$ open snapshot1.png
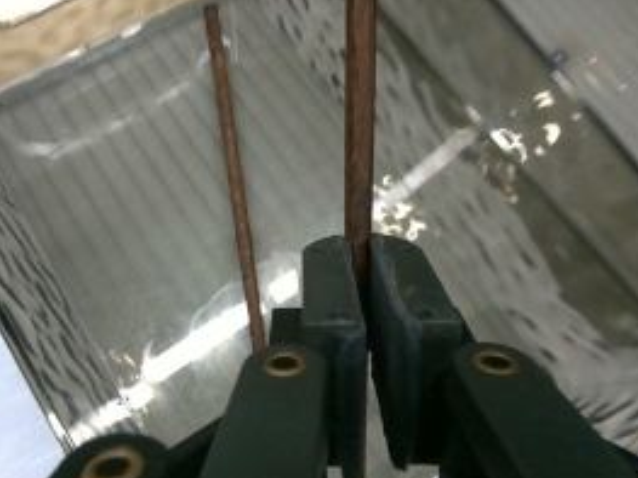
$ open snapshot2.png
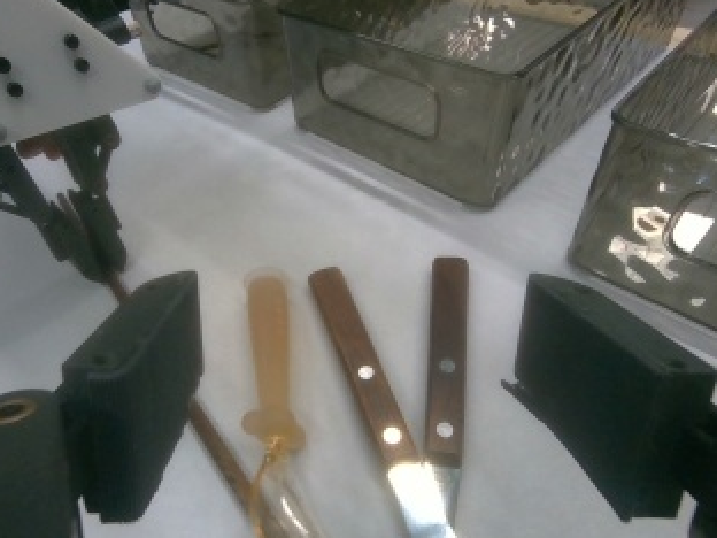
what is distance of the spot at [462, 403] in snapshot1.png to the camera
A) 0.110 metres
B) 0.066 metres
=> B
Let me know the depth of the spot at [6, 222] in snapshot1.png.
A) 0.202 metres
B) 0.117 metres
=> A
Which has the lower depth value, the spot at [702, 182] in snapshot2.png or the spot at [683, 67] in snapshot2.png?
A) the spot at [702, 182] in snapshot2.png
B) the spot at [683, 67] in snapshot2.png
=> A
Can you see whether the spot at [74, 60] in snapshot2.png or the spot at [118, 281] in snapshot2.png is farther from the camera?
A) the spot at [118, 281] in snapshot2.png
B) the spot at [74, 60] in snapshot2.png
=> A
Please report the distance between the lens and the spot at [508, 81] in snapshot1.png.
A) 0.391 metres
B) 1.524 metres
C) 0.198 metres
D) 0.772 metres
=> C
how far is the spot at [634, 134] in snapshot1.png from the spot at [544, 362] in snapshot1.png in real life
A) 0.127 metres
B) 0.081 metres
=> A
